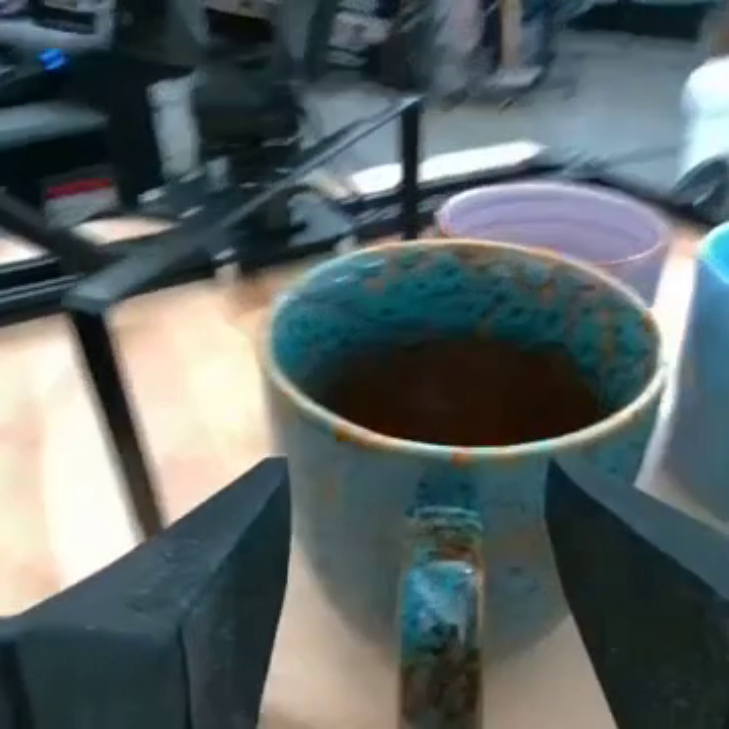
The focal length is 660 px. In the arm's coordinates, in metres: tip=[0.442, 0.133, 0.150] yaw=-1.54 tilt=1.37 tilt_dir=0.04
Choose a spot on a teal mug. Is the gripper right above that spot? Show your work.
Teal mug: at (460, 395)
Spot straight below the gripper: (426, 544)
Gap right in the picture ≈ 0.020 m
Gap up in the picture ≈ 0.095 m
Picture right, in the arm's axes = (cos(yaw), sin(yaw)) = (cos(-1.54), sin(-1.54)) = (0.031, -1.000)
Picture up, in the arm's axes = (-sin(yaw), cos(yaw)) = (1.000, 0.031)
Move = gap right * picture right + gap up * picture up = 0.020 * (0.031, -1.000) + 0.095 * (1.000, 0.031) = (0.096, -0.017) m
New position = tip + move = (0.442, 0.133) + (0.096, -0.017) = (0.538, 0.116) m
Distance to move = sqrt(0.096^2 + (-0.017)^2) = 0.097 m
Lined up (within 0.02 m)? 0.097 >= 0.02, so no
